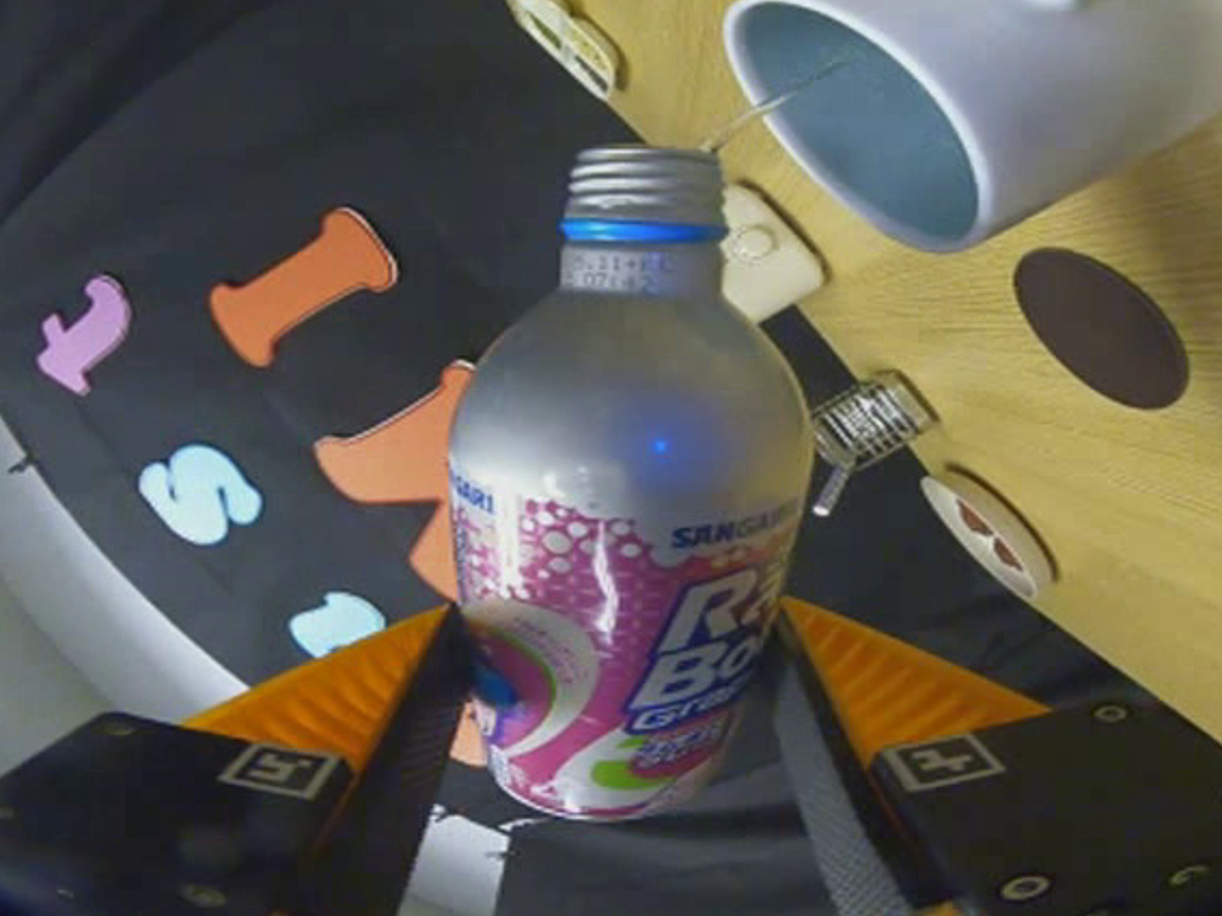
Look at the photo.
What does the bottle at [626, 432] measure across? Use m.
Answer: 0.06 meters
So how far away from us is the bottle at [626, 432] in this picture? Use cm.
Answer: 10 centimeters
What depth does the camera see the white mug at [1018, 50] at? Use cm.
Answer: 7 centimeters
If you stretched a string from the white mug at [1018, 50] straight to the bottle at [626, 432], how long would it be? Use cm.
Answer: 8 centimeters
